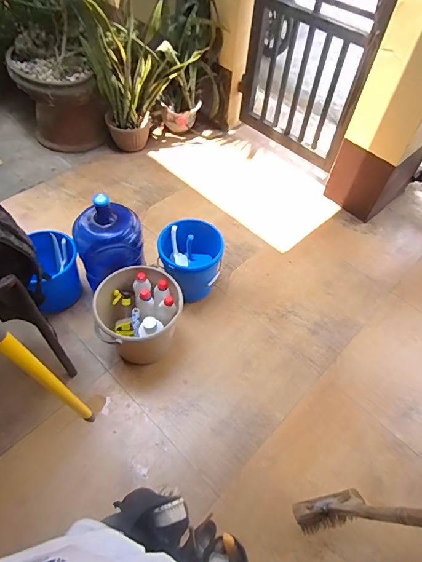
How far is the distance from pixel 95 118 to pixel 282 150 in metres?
1.207

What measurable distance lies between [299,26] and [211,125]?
789mm

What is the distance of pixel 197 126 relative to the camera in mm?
2426

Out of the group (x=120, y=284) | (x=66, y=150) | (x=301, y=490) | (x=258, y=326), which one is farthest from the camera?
(x=66, y=150)

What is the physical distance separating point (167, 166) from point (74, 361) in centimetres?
133.2

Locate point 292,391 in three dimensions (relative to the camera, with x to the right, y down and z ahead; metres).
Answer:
(0.313, 0.424, 1.411)

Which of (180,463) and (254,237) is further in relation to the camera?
(254,237)

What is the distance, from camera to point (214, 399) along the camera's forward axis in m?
1.387

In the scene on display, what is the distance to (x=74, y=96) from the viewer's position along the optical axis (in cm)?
194.3

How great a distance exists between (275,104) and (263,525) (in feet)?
7.068

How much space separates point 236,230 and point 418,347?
997mm

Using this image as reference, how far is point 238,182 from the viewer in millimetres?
2219

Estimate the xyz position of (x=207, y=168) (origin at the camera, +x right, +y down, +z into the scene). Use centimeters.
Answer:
(-2.1, -69.3, 226.8)

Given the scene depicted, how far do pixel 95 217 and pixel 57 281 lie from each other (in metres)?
0.286

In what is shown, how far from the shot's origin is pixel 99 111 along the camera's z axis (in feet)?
6.693

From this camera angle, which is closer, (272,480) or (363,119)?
(272,480)

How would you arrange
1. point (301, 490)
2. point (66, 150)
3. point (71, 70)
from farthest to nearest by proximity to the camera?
point (66, 150) > point (71, 70) > point (301, 490)

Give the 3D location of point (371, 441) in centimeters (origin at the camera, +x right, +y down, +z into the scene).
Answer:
(58.2, 58.4, 133.3)

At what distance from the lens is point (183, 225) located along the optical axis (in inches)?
59.74

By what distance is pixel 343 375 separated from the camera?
147.4 centimetres

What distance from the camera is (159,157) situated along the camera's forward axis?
2264 mm

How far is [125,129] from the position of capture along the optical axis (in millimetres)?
2135

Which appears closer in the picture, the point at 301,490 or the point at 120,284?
the point at 301,490
